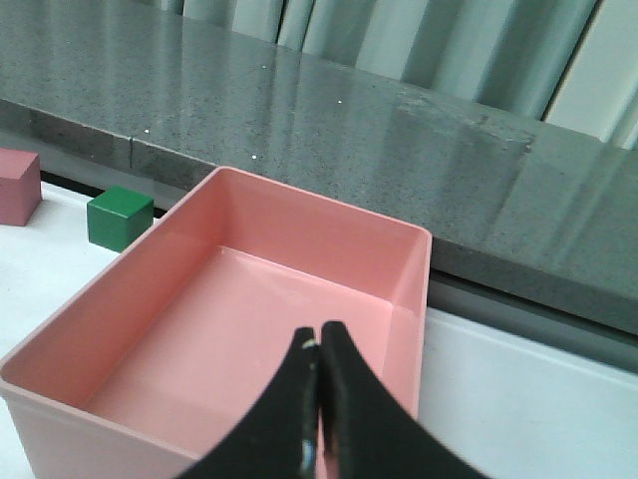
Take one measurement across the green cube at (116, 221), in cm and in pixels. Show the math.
Actual size ≈ 6.5 cm
Opposite edges: (108, 247), (127, 189)
Apparent size = √((127 − 108)² + (247 − 189)²) = 61 px
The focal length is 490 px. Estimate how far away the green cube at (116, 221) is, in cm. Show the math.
Depth = focal length × actual size ÷ apparent size = 490 × 6.5 ÷ 61 = 52.2 cm
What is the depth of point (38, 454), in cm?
29.9
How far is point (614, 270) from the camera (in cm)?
53.5
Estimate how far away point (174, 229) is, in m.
0.45
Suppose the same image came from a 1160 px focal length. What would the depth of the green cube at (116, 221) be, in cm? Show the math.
Depth = focal length × actual size ÷ apparent size = 1160 × 6.5 ÷ 61 = 123.6 cm
